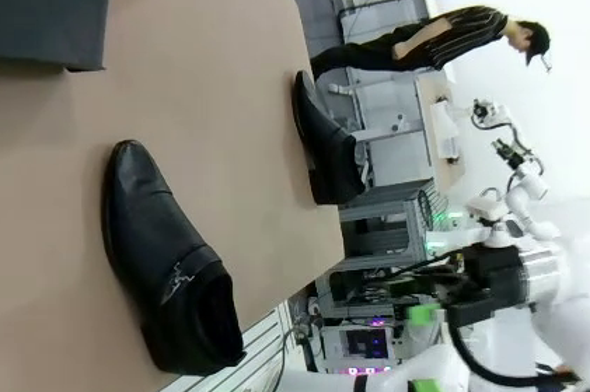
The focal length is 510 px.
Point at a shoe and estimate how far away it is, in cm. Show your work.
Position in the image: (174, 277)
Edge pixels: (115, 146), (215, 372)
Apparent size = √((215 - 115)² + (372 - 146)²) = 247 px
Real size ≈ 26.8 cm
Distance = focal length · real size / apparent size = 510 · 26.8 / 247 = 55.3 cm
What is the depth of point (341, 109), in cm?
399.0
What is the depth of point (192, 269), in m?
0.523
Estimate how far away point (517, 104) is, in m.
3.557
